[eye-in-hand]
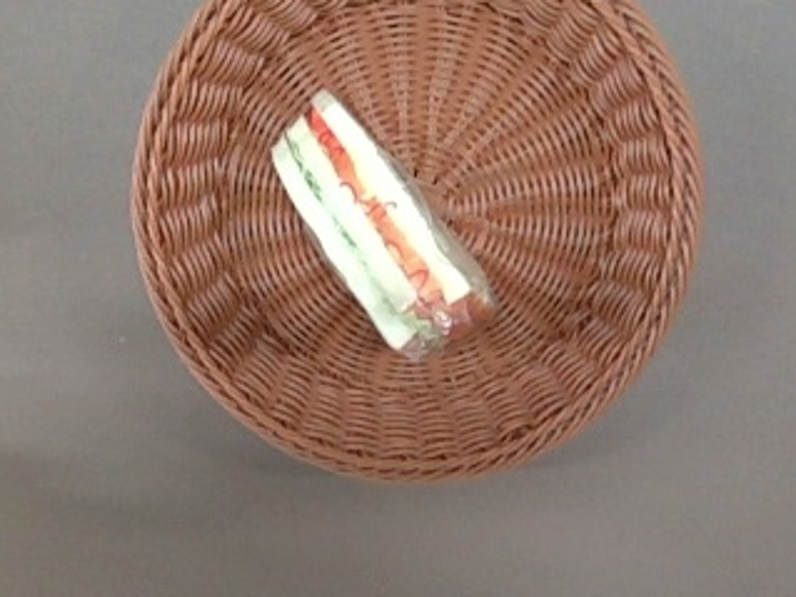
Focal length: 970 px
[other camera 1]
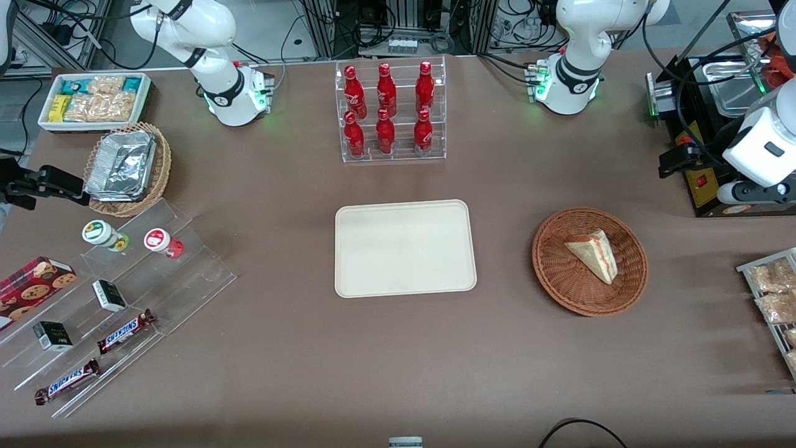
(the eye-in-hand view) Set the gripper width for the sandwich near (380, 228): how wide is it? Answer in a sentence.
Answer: I'd say 5.5 centimetres.
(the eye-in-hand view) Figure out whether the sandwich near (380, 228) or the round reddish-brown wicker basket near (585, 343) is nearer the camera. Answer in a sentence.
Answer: The sandwich is nearer the lens.
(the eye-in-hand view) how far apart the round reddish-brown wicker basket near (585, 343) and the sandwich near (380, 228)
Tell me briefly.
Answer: 14.9 centimetres or so.
